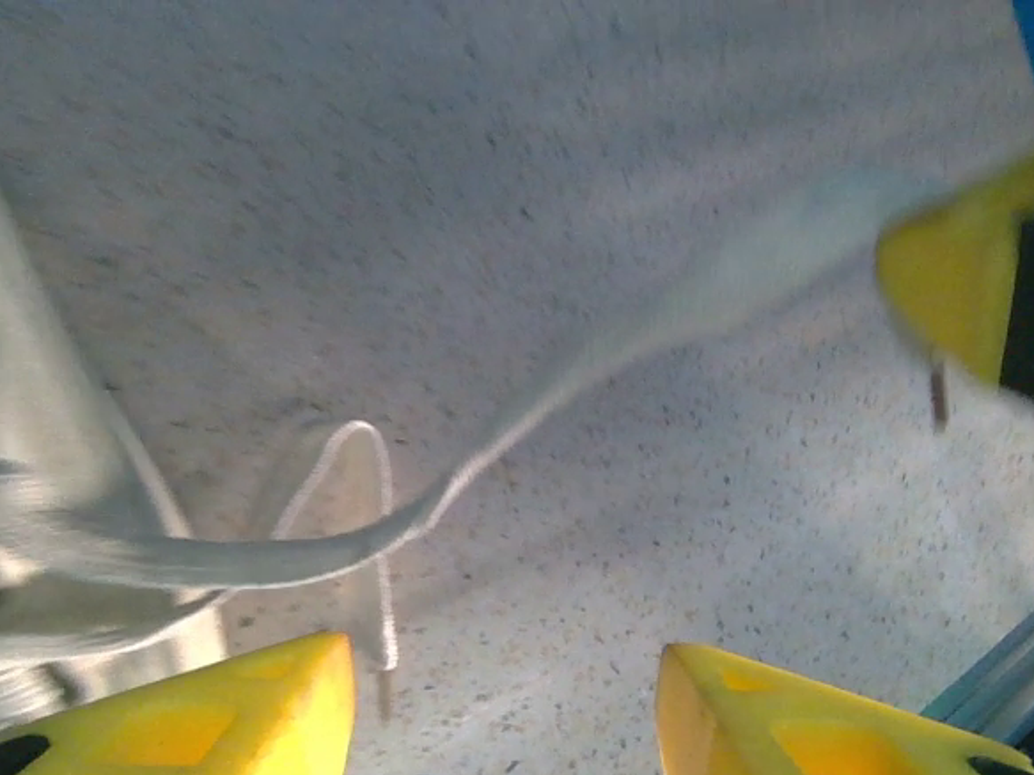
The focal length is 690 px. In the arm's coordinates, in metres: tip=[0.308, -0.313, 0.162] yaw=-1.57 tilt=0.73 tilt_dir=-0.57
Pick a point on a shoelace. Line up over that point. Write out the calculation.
Shoelace: at (6, 509)
Where the gripper would land: (309, 578)
Error right in the image ≈ -0.074 m
Error up in the image ≈ 0.022 m
Image right, in the arm's axes = (cos(yaw), sin(yaw)) = (cos(-1.57), sin(-1.57)) = (0.001, -1.000)
Image up, in the arm's axes = (-sin(yaw), cos(yaw)) = (1.000, 0.001)
Move = error right · image right + error up · image up = -0.074 · (0.001, -1.000) + 0.022 · (1.000, 0.001) = (0.022, 0.074) m
Goal = tip + move = (0.308, -0.313) + (0.022, 0.074) = (0.330, -0.239) m
Length of the move = √(0.022² + 0.074²) = 0.077 m
Already lined up (within 0.02 m)? 0.077 ≥ 0.02, so no
